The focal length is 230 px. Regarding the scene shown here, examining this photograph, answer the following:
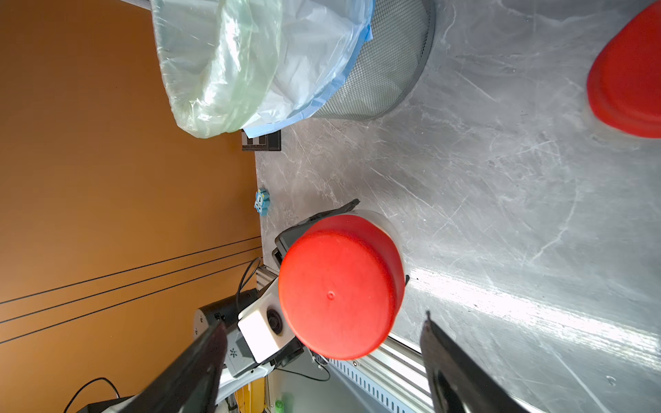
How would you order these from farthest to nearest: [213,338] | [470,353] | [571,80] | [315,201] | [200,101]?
[315,201], [470,353], [571,80], [200,101], [213,338]

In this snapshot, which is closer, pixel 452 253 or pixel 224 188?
pixel 452 253

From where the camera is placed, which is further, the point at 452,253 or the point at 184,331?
the point at 184,331

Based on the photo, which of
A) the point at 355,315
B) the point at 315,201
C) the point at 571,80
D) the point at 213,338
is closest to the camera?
the point at 213,338

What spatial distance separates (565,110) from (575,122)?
0.015m

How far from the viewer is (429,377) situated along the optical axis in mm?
89

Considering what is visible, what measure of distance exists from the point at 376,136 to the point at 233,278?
1.986ft

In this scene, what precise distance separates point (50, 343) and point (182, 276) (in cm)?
26.0

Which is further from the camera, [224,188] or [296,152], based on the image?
[224,188]

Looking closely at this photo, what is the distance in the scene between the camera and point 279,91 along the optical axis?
0.217 metres

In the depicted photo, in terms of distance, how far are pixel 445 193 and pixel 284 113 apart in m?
0.244

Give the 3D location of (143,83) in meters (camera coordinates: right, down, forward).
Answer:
(-0.453, -0.276, 0.582)

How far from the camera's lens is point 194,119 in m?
0.205

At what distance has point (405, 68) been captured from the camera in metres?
0.312

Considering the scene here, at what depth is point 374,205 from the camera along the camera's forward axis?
0.423 m

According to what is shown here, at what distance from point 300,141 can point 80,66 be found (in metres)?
0.504

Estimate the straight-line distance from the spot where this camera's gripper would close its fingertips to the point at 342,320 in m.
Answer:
0.021

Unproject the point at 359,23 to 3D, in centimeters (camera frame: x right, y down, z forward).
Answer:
(3.1, -14.4, 20.1)

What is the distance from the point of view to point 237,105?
19.5 cm

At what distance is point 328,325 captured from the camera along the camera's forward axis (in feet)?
0.382

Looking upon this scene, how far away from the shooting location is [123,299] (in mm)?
569

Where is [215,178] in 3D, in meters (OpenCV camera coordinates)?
(-0.323, -0.064, 0.692)

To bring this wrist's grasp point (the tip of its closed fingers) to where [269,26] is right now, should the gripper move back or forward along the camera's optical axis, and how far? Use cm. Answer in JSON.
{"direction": "forward", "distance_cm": 5.8}

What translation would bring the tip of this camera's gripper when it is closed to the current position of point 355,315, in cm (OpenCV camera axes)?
(1.5, 0.1, 1.6)

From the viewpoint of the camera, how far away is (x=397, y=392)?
0.433 metres

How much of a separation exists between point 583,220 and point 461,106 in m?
0.173

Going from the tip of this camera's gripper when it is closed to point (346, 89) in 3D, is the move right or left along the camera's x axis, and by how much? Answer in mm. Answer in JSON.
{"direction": "right", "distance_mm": 27}
